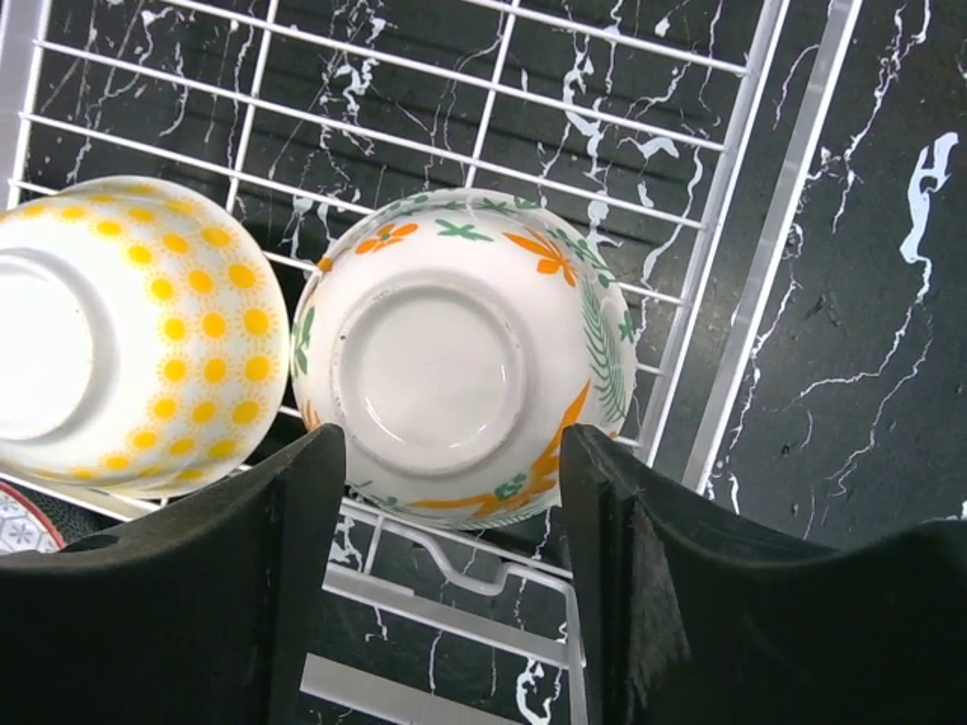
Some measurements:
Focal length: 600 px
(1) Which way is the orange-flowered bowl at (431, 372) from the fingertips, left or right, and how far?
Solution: Probably 0.006 m to the left.
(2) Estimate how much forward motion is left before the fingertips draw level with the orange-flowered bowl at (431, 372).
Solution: Looks like 0.021 m.
